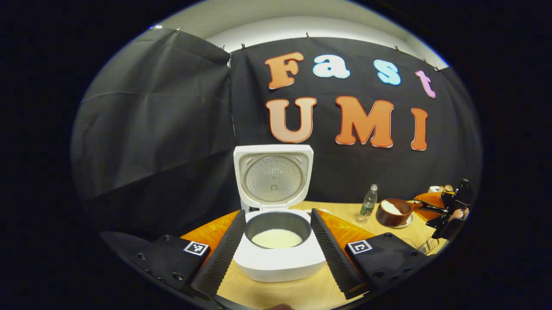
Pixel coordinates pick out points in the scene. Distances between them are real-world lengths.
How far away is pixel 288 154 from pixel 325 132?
459 mm

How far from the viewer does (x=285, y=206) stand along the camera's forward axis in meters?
0.487

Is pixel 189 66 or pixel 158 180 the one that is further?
pixel 189 66

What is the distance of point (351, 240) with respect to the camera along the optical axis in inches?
2.90

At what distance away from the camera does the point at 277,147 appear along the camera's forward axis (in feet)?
1.349

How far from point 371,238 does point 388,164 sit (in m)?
0.799

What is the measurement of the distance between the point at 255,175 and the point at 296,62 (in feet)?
2.864

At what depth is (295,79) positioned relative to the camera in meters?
0.758

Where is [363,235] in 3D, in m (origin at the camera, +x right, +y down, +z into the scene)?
(0.070, 0.071, 0.076)

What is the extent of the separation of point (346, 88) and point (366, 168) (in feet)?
1.823

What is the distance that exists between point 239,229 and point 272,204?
0.382m

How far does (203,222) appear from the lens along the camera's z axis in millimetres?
671

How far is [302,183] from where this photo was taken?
457 millimetres

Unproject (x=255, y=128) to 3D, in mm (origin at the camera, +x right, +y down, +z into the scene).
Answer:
(-148, -239, 988)

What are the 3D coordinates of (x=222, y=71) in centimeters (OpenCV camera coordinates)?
(-42.0, -77.2, 83.8)

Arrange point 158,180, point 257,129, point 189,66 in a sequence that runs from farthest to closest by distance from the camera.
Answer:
1. point 257,129
2. point 189,66
3. point 158,180

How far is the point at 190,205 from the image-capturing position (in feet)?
1.989

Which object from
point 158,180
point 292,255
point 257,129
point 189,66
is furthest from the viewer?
point 257,129

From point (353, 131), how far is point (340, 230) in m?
0.741

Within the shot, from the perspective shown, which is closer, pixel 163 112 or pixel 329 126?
pixel 163 112

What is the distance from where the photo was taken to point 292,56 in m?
0.716

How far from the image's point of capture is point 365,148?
2.177 feet
